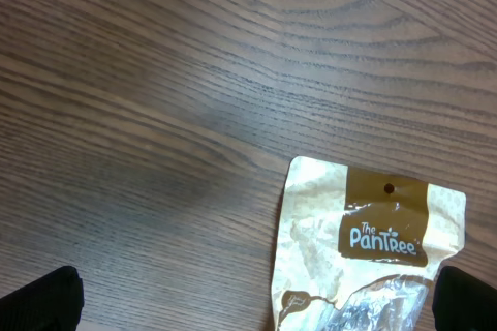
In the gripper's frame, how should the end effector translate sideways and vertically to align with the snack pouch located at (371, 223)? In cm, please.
right by 9.2, then down by 8.0

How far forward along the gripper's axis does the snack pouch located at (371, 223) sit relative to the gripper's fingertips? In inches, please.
5.5

